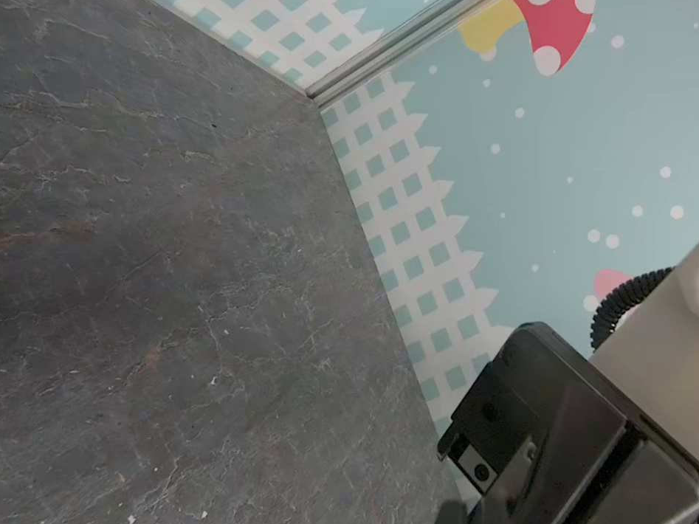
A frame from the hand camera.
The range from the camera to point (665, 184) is 62.0cm.
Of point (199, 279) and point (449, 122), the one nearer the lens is point (199, 279).
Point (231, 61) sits 68.9cm from the camera.
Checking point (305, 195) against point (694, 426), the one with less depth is point (694, 426).
